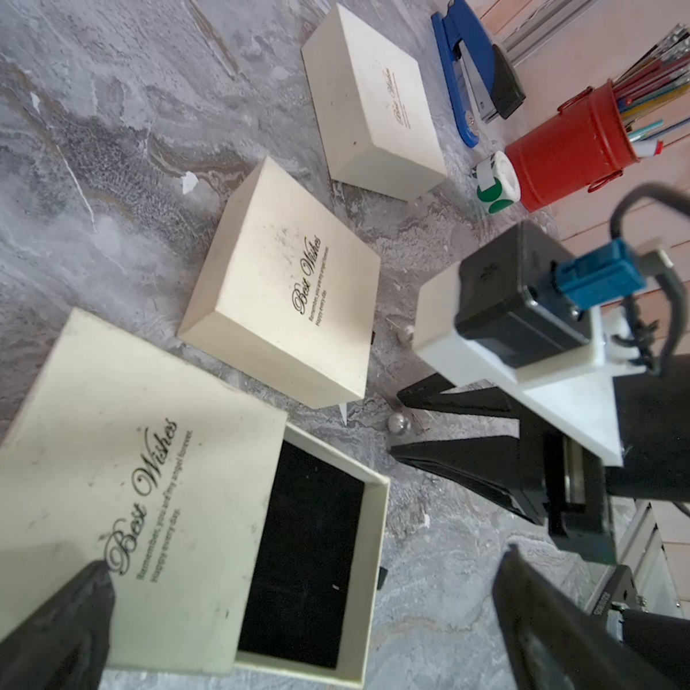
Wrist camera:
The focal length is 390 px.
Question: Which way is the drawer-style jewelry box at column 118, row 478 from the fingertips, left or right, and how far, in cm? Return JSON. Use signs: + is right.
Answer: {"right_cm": -5.0}

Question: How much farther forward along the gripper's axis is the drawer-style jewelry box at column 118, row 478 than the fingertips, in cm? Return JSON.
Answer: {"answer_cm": 1.7}

